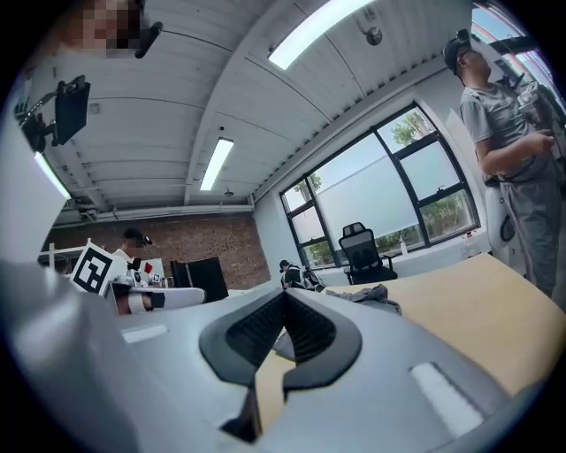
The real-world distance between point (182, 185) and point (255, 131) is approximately 1.543 m.
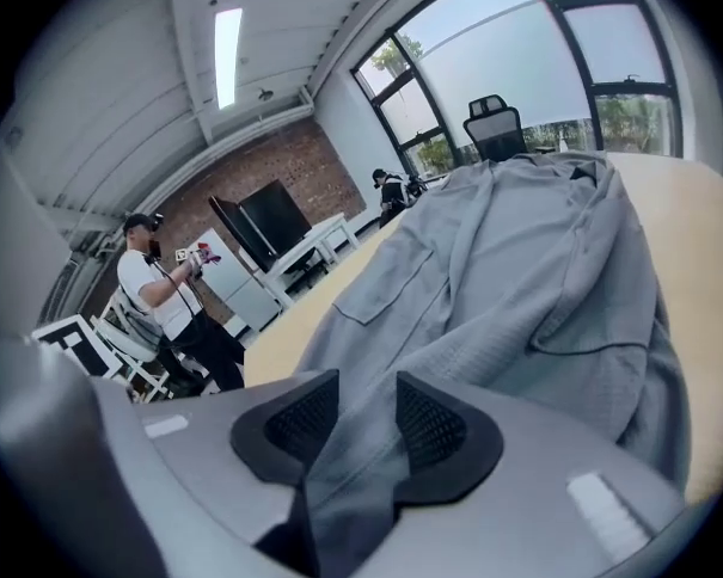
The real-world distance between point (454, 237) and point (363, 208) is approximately 3.580 m.
